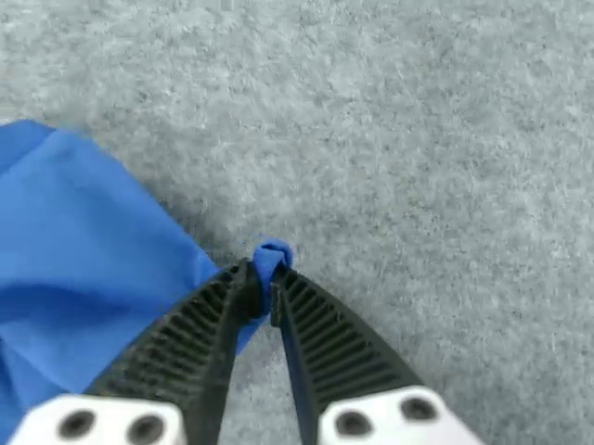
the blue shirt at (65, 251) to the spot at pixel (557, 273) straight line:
18.8 centimetres.
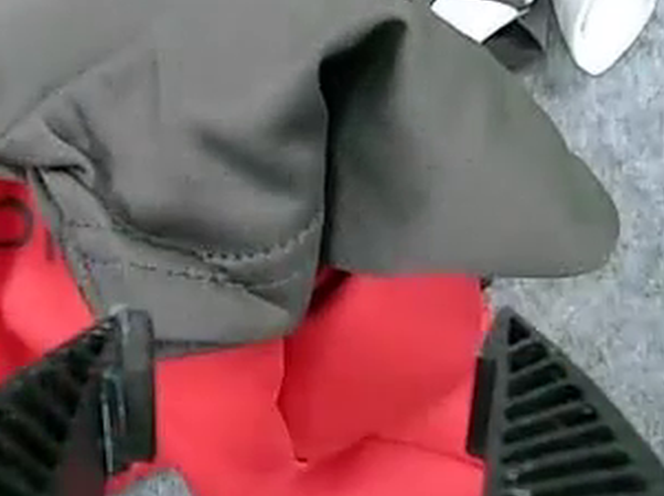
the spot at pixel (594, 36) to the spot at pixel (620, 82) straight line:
1.6 centimetres.
